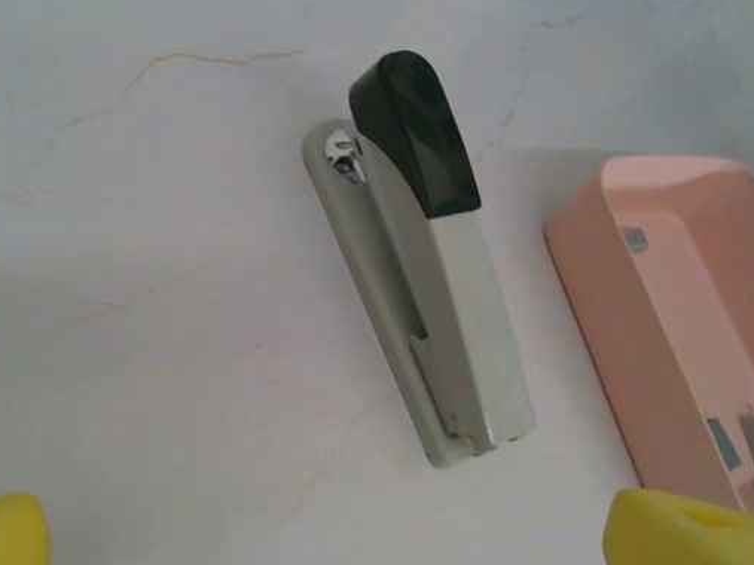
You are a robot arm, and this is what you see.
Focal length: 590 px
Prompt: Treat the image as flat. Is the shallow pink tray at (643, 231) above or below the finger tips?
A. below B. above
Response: B

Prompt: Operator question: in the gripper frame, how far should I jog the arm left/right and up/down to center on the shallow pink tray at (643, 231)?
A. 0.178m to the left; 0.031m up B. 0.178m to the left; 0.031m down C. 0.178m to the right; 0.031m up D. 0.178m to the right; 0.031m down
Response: D

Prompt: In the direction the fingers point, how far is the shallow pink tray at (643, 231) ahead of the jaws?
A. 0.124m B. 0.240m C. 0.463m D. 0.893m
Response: B

